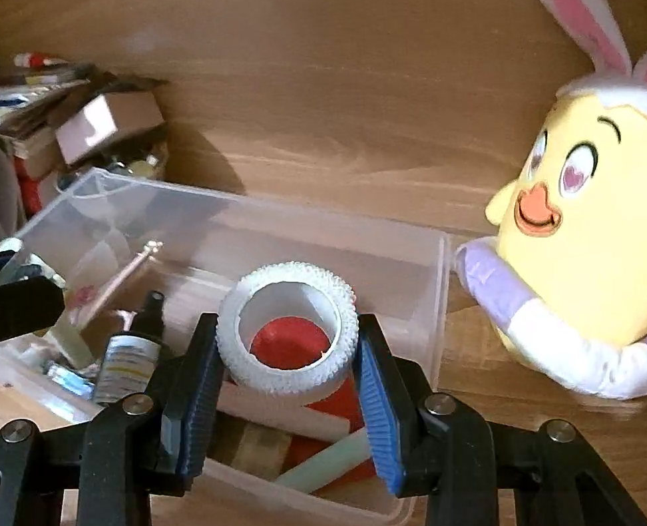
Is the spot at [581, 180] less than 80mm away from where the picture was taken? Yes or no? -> No.
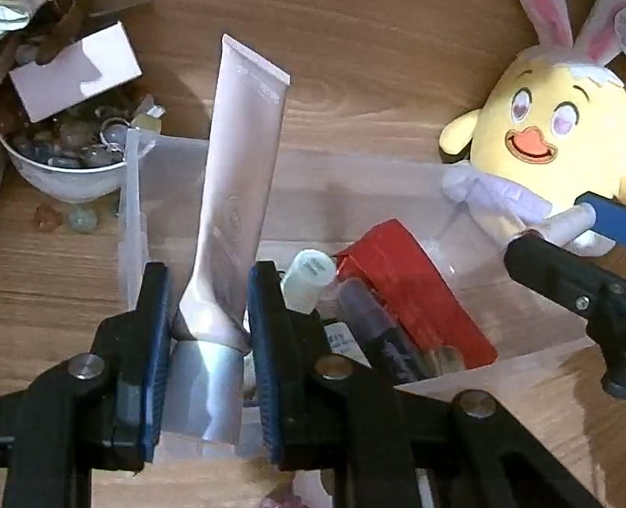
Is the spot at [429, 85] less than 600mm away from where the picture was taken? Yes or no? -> Yes.
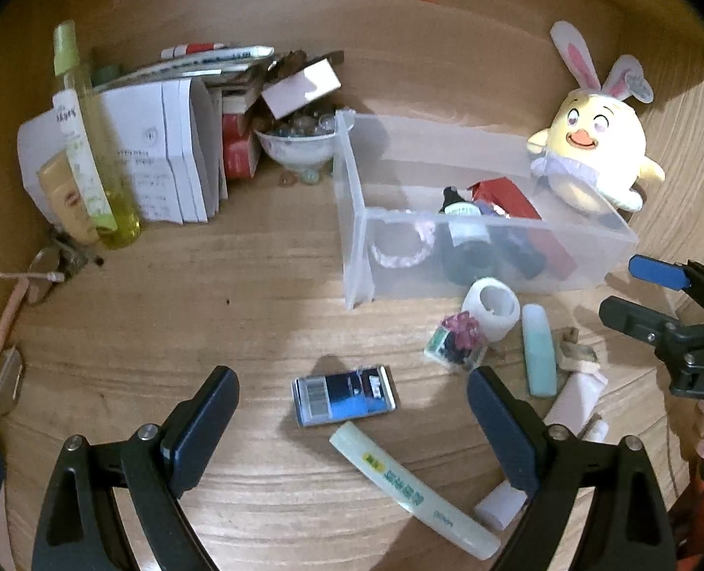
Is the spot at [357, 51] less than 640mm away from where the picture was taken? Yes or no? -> Yes.
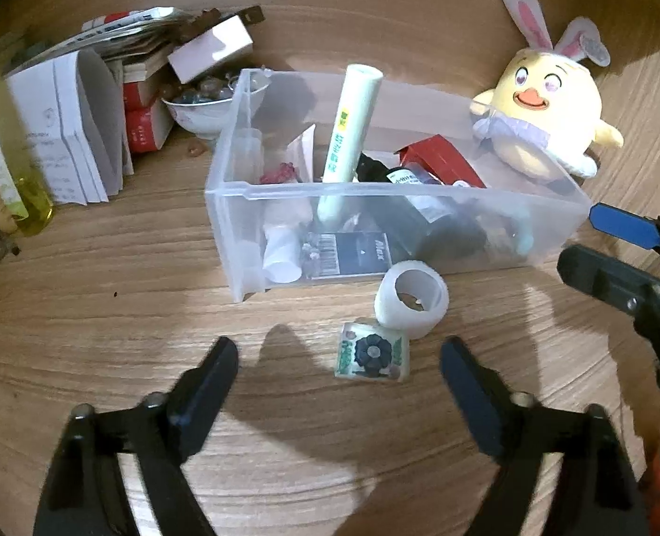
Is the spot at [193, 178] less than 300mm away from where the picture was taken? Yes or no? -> Yes.
